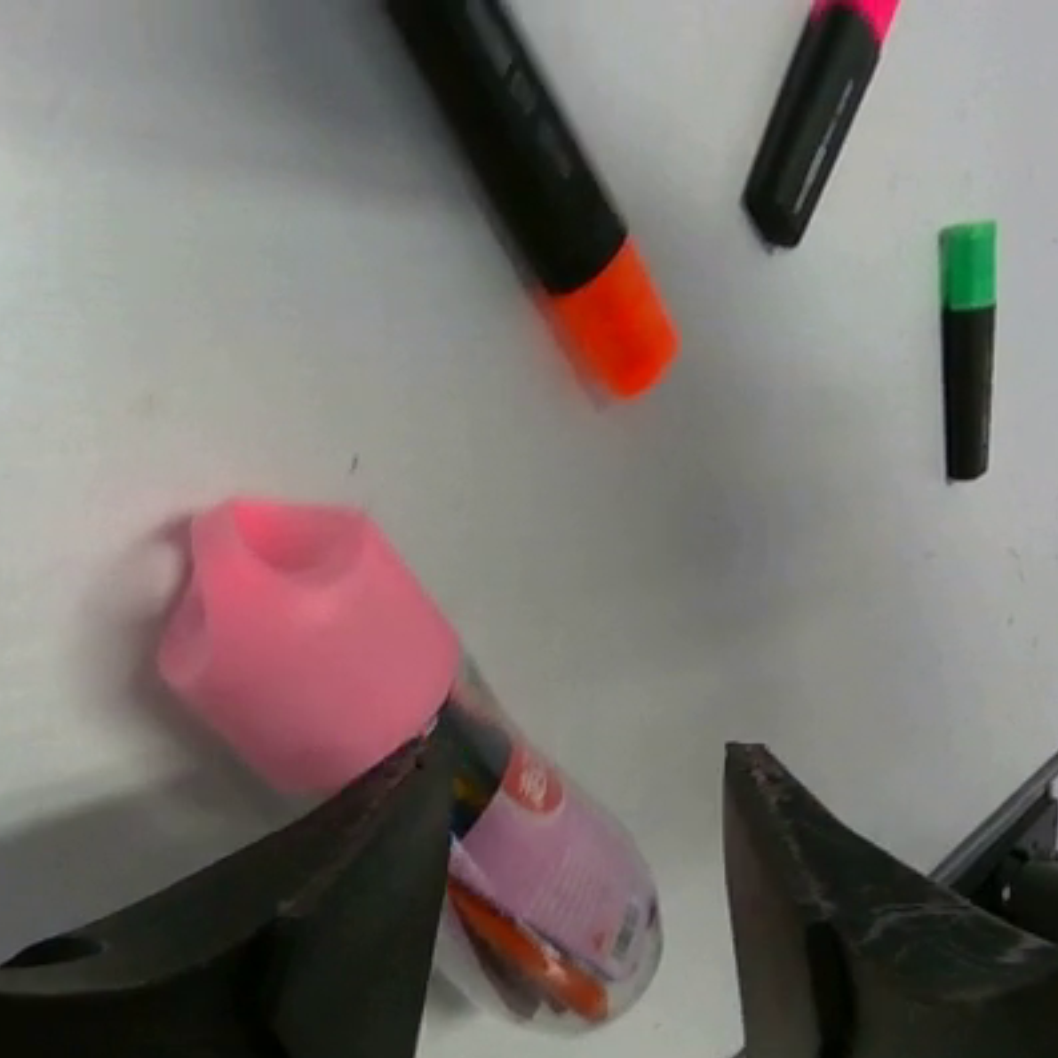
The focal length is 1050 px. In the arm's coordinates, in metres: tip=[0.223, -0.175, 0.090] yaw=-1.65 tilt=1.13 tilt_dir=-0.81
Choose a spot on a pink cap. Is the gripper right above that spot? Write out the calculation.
Pink cap: at (310, 651)
Spot straight below the gripper: (405, 734)
Error right in the picture: about -0.015 m
Error up in the picture: about 0.015 m
Picture right, in the arm's axes = (cos(yaw), sin(yaw)) = (cos(-1.65), sin(-1.65)) = (-0.079, -0.997)
Picture up, in the arm's axes = (-sin(yaw), cos(yaw)) = (0.997, -0.079)
Move = error right * picture right + error up * picture up = -0.015 * (-0.079, -0.997) + 0.015 * (0.997, -0.079) = (0.016, 0.014) m
New position = tip + move = (0.223, -0.175) + (0.016, 0.014) = (0.239, -0.161) m
Distance to move = sqrt(0.016^2 + 0.014^2) = 0.021 m
Lined up (within 0.02 m)? 0.021 >= 0.02, so no
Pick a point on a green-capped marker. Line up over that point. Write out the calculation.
Green-capped marker: at (968, 246)
Spot straight below the gripper: (405, 734)
Error right in the picture: about 0.319 m
Error up in the picture: about 0.139 m
Picture right, in the arm's axes = (cos(yaw), sin(yaw)) = (cos(-1.65), sin(-1.65)) = (-0.079, -0.997)
Picture up, in the arm's axes = (-sin(yaw), cos(yaw)) = (0.997, -0.079)
Move = error right * picture right + error up * picture up = 0.319 * (-0.079, -0.997) + 0.139 * (0.997, -0.079) = (0.113, -0.329) m
New position = tip + move = (0.223, -0.175) + (0.113, -0.329) = (0.336, -0.504) m
Distance to move = sqrt(0.113^2 + (-0.329)^2) = 0.348 m
Already lined up (within 0.02 m)? 0.348 >= 0.02, so no
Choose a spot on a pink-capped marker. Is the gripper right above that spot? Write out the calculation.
Pink-capped marker: at (838, 51)
Spot straight below the gripper: (405, 734)
Error right in the picture: about 0.192 m
Error up in the picture: about 0.171 m
Picture right, in the arm's axes = (cos(yaw), sin(yaw)) = (cos(-1.65), sin(-1.65)) = (-0.079, -0.997)
Picture up, in the arm's axes = (-sin(yaw), cos(yaw)) = (0.997, -0.079)
Move = error right * picture right + error up * picture up = 0.192 * (-0.079, -0.997) + 0.171 * (0.997, -0.079) = (0.155, -0.205) m
New position = tip + move = (0.223, -0.175) + (0.155, -0.205) = (0.378, -0.380) m
Distance to move = sqrt(0.155^2 + (-0.205)^2) = 0.257 m
Lined up (within 0.02 m)? 0.257 >= 0.02, so no
